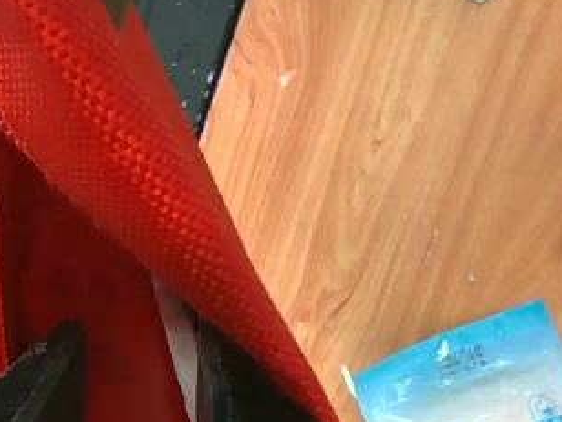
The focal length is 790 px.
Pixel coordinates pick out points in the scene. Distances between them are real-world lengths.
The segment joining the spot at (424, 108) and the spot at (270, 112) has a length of 0.07 m.
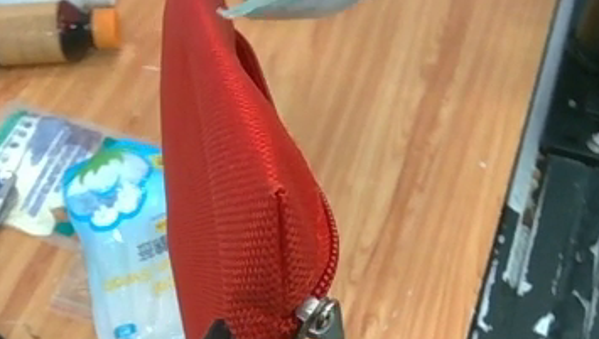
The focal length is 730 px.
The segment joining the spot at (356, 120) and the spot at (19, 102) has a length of 0.25 m.
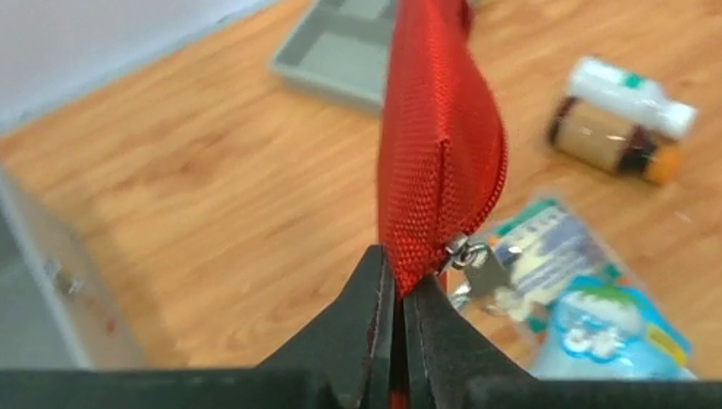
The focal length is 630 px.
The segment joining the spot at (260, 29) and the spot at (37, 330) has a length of 0.35 m.
